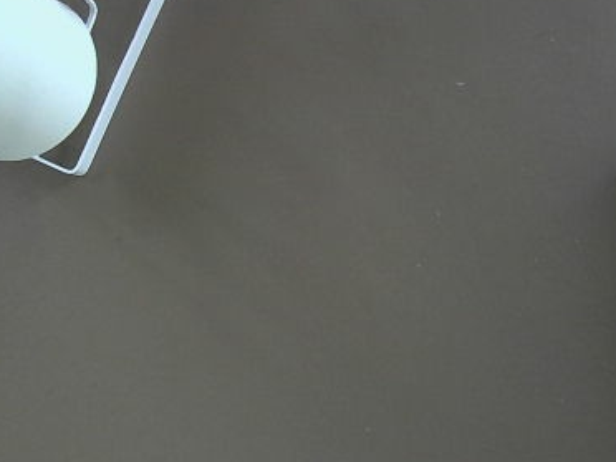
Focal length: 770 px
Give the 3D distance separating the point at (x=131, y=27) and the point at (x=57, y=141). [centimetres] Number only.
11.5

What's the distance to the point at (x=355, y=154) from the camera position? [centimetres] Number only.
39.7

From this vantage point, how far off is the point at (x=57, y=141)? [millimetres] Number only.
317

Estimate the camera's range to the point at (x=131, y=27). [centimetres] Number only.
40.6

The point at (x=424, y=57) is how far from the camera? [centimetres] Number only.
39.6

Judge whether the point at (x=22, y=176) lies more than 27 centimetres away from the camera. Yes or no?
Yes

